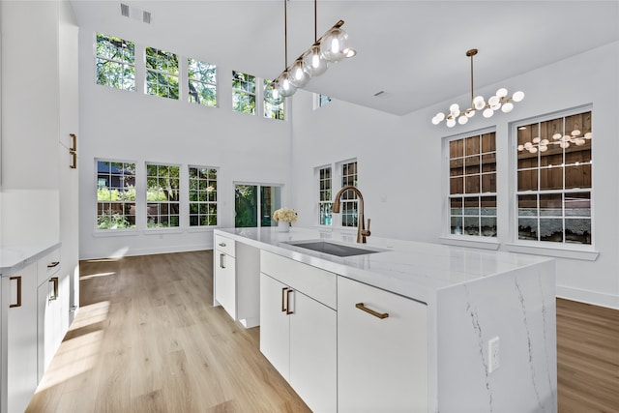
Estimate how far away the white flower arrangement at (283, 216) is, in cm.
258.6
